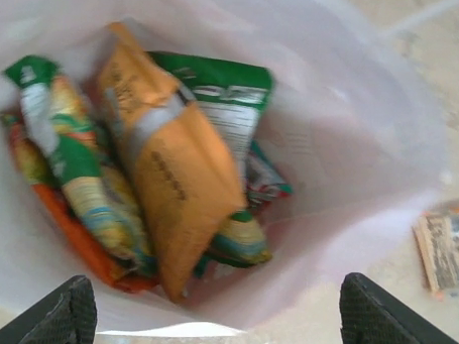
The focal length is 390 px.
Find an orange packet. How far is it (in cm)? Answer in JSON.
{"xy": [30, 160], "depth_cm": 26.9}
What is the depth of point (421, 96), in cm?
18.2
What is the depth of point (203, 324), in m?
0.14
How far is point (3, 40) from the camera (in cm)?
20.9
